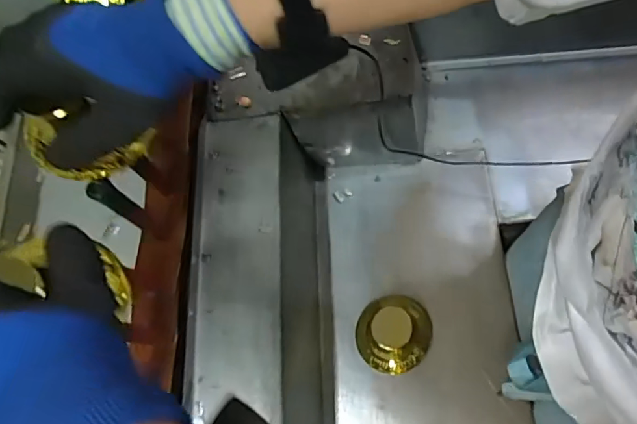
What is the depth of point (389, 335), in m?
0.606
